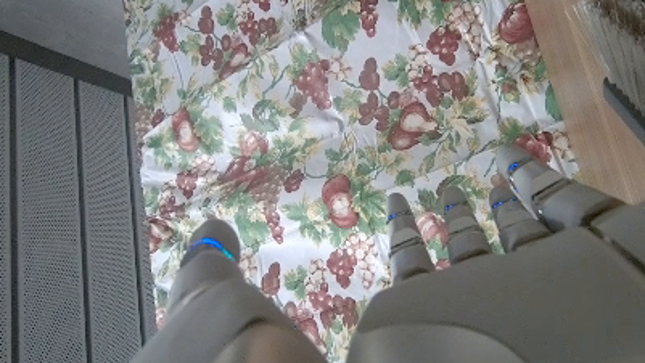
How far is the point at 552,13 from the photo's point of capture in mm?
404

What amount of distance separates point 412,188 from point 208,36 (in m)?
0.576

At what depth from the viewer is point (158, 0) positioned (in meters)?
0.922

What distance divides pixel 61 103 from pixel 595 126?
168.2cm

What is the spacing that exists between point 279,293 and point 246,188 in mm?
196

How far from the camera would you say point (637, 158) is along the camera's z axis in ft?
0.890

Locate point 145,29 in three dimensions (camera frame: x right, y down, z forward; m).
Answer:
(-0.414, -0.336, 0.931)

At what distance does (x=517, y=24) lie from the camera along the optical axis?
537 millimetres

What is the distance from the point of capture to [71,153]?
57.46 inches

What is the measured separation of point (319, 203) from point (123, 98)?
1.395 m

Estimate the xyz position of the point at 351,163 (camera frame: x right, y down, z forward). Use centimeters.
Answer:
(5.6, -3.0, 63.7)

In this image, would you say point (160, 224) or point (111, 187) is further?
point (111, 187)

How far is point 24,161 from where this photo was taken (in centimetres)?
133.4

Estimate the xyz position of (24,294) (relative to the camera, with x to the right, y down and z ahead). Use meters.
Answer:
(-0.888, 0.317, 1.246)

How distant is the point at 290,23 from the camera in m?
0.739

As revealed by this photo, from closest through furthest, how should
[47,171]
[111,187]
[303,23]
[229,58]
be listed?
[303,23]
[229,58]
[47,171]
[111,187]

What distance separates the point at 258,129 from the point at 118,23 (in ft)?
3.169

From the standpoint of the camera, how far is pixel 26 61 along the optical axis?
1413 millimetres

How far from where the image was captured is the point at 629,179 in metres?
0.298

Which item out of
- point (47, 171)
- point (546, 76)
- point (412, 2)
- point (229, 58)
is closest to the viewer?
point (546, 76)

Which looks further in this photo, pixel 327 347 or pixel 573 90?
pixel 327 347

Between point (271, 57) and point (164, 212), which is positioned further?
point (164, 212)

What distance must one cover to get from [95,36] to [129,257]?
0.774m
